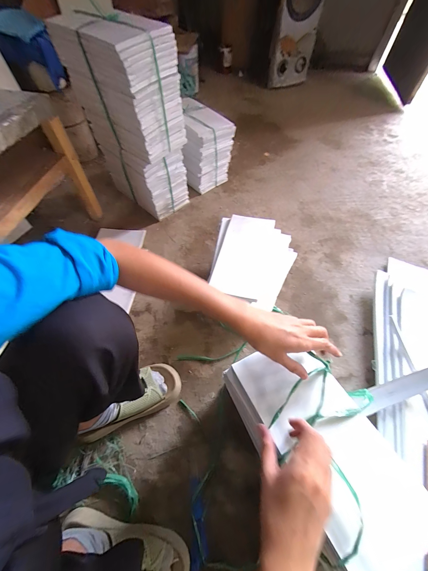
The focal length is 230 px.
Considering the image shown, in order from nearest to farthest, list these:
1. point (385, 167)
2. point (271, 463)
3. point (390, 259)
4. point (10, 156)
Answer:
point (271, 463) → point (10, 156) → point (390, 259) → point (385, 167)

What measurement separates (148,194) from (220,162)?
1.106 ft

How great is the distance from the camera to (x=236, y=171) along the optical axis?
1075 mm

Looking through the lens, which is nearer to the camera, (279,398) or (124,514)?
(279,398)

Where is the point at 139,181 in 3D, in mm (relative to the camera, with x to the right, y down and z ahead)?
(-249, -347, 758)

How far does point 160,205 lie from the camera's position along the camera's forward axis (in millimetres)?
824

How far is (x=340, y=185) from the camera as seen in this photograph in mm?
1026

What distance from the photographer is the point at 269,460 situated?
26.4cm

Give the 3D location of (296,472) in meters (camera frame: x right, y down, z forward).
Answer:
(0.086, 0.195, 0.238)

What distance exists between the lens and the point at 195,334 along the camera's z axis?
0.638 metres

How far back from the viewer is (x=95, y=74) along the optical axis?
0.553 m

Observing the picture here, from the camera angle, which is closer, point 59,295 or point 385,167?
point 59,295

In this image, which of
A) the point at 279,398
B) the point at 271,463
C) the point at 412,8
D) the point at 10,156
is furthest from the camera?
the point at 412,8

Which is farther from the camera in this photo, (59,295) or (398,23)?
(398,23)

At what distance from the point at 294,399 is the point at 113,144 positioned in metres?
0.889

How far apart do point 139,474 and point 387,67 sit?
115.44 inches

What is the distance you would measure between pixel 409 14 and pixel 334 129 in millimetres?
1263

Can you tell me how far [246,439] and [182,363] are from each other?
225mm

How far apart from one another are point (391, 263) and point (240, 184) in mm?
665

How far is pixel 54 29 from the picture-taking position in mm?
585

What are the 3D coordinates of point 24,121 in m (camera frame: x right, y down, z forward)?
(-0.435, -0.377, 0.524)

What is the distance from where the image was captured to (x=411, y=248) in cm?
82.4

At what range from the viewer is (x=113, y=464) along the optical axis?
19.29 inches
